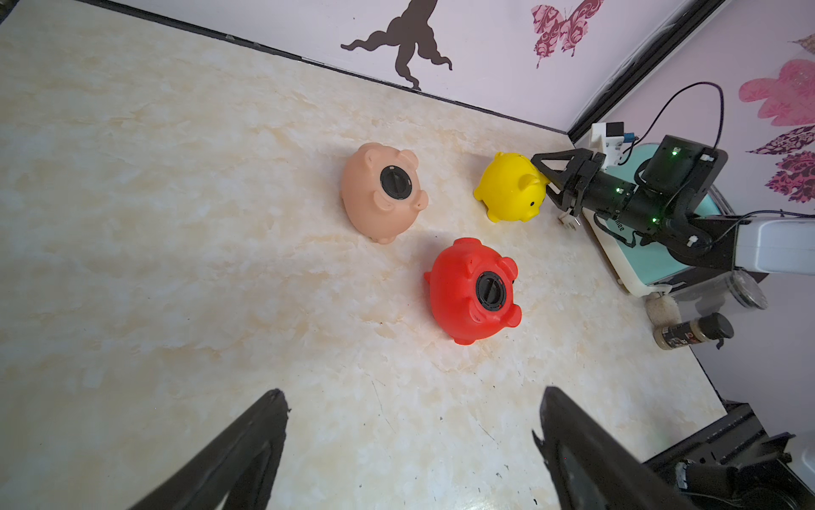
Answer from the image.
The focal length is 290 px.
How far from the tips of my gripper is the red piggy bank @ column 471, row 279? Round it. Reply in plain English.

From the end effector fingertips to the red piggy bank @ column 471, row 279 it is 24cm.

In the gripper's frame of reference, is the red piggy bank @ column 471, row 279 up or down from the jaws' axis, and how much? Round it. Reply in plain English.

The up/down move of the end effector in its own frame that lines it up with the red piggy bank @ column 471, row 279 is 9cm down.

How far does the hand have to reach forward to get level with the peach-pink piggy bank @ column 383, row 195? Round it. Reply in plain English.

In the gripper's forward direction, the gap from the tips to the peach-pink piggy bank @ column 383, row 195 measures 26cm.

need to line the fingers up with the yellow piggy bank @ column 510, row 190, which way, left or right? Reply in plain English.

Measured against the claw, the yellow piggy bank @ column 510, row 190 lies right.

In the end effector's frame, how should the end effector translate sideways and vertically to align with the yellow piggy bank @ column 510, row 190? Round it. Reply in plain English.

The sideways and vertical offset from the gripper's axis to the yellow piggy bank @ column 510, row 190 is 16cm to the right and 5cm down.

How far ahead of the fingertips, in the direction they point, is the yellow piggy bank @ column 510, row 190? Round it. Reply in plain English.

The gripper's remaining advance to be level with the yellow piggy bank @ column 510, row 190 is 39cm.

